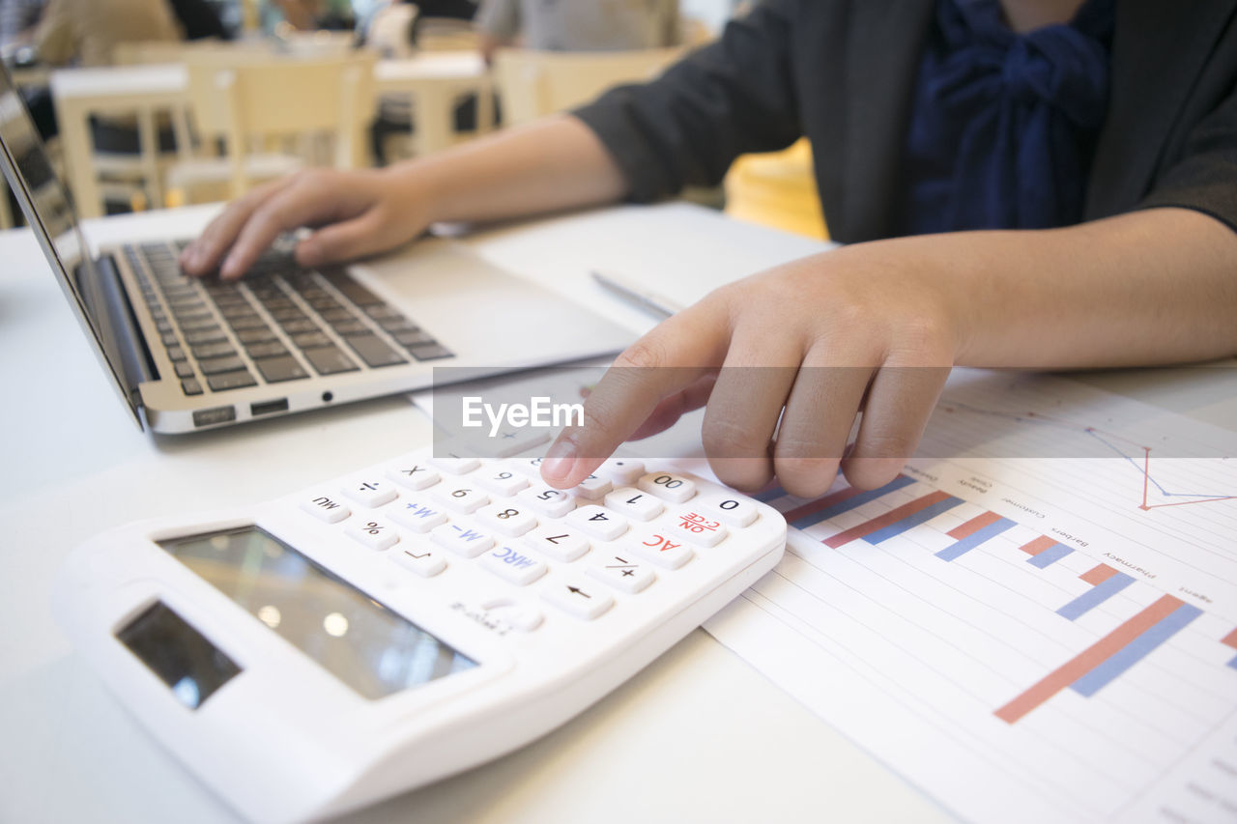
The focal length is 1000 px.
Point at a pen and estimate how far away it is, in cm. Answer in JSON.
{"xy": [637, 294], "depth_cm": 43.0}
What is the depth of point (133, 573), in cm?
23.1
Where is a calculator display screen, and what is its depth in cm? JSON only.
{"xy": [317, 611], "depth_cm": 23.2}
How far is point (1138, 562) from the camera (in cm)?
26.3
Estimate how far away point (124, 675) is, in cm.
21.4
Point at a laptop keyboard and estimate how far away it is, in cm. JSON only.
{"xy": [270, 323], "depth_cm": 37.9}
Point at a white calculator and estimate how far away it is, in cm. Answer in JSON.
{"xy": [401, 617], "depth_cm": 23.0}
